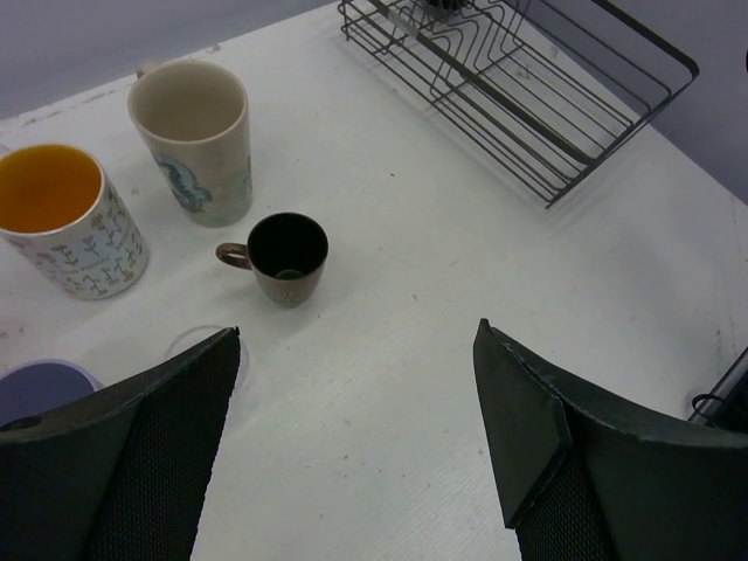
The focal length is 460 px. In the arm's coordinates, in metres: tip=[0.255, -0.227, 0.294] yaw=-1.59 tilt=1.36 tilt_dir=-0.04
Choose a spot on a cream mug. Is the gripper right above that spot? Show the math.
Cream mug: pixel (188, 105)
Spot straight below the gripper: (326, 472)
Offset right in the image ≈ -0.145 m
Offset up in the image ≈ 0.287 m
Image right, in the arm's axes = (cos(yaw), sin(yaw)) = (cos(-1.59), sin(-1.59)) = (-0.019, -1.000)
Image up, in the arm's axes = (-sin(yaw), cos(yaw)) = (1.000, -0.019)
Move = offset right × image right + offset up × image up = -0.145 × (-0.019, -1.000) + 0.287 × (1.000, -0.019) = (0.290, 0.140) m
Target = tip + move = (0.255, -0.227) + (0.290, 0.140) = (0.545, -0.087) m
Length of the move = √(0.290² + 0.140²) = 0.322 m
Lined up (within 0.02 m)? 0.322 ≥ 0.02, so no
